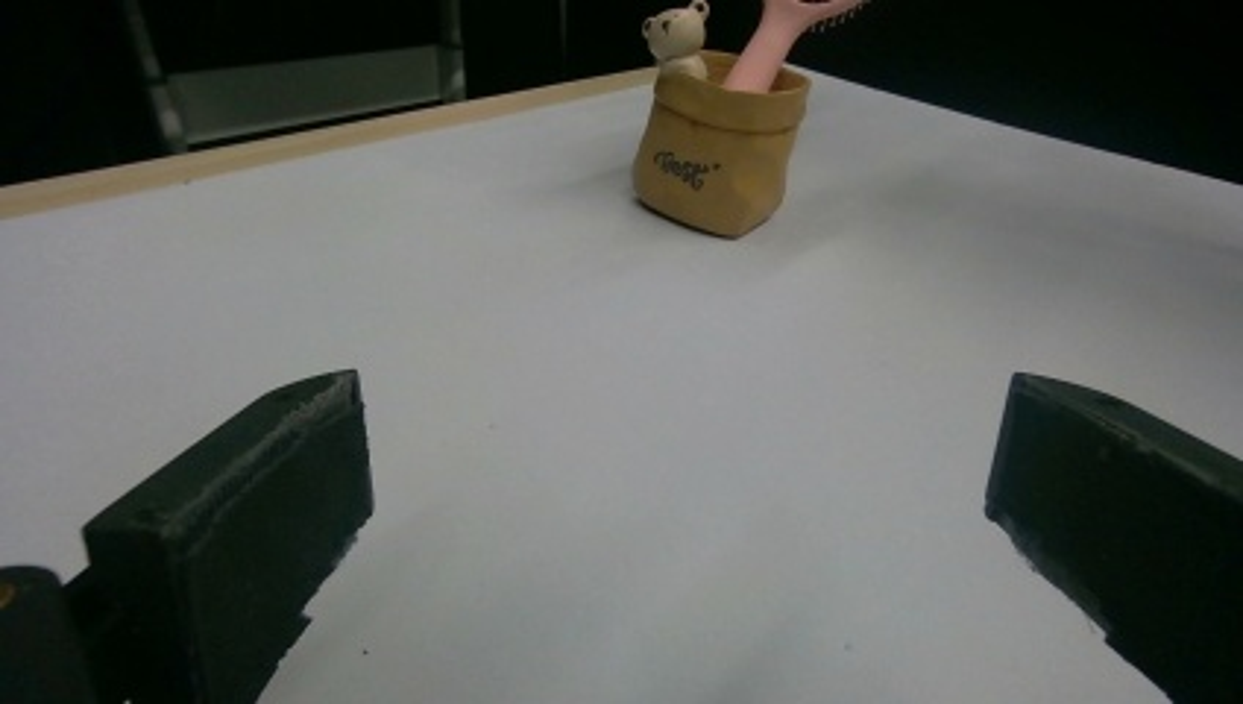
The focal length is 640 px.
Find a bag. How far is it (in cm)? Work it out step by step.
Pixel: (719, 136)
Edge pixels: (650, 125), (786, 160)
Size in the image = √((786 - 650)² + (160 - 125)²) = 140 px
Physical size ≈ 7.3 cm
Depth = focal length × physical size / size in the image = 640 × 7.3 / 140 = 33.4 cm
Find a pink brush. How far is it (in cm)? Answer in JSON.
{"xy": [778, 27], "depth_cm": 33.7}
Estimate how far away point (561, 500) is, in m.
0.191
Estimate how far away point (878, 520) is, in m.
0.197
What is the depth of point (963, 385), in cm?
26.0
